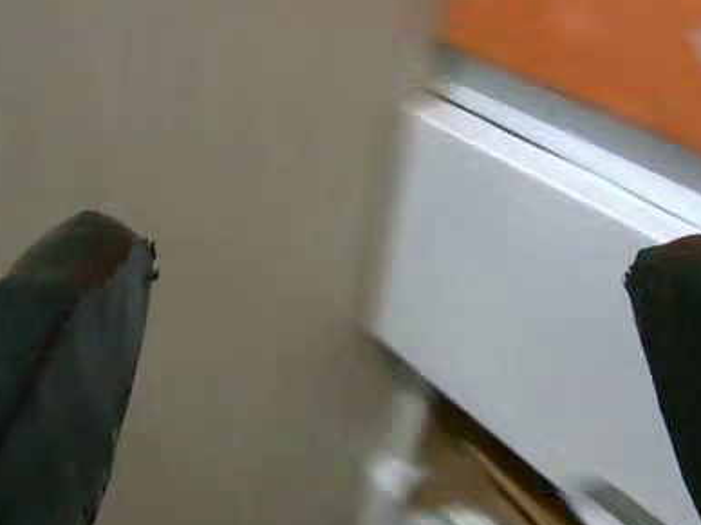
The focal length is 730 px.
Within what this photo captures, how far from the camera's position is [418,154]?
375mm

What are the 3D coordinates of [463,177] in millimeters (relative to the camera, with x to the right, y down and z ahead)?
(54, -41, 358)

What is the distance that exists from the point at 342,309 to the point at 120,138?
190mm

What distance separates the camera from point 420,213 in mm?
389

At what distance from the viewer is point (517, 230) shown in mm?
344

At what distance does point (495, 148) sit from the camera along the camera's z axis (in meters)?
0.34

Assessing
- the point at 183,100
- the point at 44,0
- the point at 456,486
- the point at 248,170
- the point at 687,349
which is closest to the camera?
the point at 687,349

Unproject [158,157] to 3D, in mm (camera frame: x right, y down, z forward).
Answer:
(-74, -40, 280)

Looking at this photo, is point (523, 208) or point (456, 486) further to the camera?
point (456, 486)

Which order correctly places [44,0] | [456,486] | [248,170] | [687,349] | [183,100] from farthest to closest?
[456,486] → [248,170] → [183,100] → [44,0] → [687,349]

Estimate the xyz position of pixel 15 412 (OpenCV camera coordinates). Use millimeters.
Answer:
(-27, 12, 60)

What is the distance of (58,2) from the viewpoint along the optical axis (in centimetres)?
22.7

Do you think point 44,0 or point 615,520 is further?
point 615,520

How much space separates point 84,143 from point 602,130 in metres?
0.21

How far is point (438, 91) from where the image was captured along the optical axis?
369 millimetres

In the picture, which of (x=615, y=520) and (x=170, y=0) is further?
(x=615, y=520)

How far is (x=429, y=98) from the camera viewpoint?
1.205 ft

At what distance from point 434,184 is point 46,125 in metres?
0.19

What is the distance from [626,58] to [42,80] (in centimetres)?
21.9

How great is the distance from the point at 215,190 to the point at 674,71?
188 millimetres

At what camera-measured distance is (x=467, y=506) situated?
48.1cm

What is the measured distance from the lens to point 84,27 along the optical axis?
0.24 m

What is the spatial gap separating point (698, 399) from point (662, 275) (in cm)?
1.7
